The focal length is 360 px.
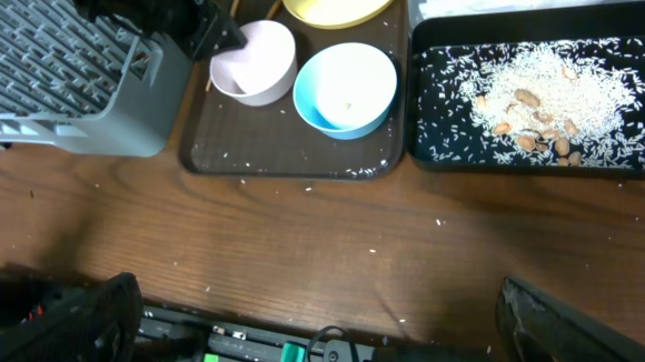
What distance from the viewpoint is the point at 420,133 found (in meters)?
0.416

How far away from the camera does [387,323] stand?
0.358 m

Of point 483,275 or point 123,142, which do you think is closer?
point 483,275

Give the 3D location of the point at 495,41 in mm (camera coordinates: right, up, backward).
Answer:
(206, 166, -429)

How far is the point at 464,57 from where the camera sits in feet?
1.426

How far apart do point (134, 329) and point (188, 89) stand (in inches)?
19.86

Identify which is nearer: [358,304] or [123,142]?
[358,304]

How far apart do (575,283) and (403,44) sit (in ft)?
1.064

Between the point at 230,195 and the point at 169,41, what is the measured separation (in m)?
0.250

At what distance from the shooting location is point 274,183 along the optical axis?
17.52 inches

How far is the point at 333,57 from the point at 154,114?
0.849 feet

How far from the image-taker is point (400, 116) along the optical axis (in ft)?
1.367

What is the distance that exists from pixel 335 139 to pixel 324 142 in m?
0.014

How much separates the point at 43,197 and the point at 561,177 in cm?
69.2

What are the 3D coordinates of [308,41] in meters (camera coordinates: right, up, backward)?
(-0.020, 0.198, -0.508)

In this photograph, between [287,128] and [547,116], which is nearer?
[547,116]

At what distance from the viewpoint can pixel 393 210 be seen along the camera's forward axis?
0.396 meters

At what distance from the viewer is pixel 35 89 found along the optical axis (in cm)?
59.3

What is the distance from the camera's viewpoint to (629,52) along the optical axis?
385 millimetres

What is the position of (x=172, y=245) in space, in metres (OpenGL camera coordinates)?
(-0.190, -0.082, -0.453)

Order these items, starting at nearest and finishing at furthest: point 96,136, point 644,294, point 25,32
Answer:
point 644,294 < point 96,136 < point 25,32

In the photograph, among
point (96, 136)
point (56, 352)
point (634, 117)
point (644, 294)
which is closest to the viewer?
point (56, 352)

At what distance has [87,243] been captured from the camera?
0.489m
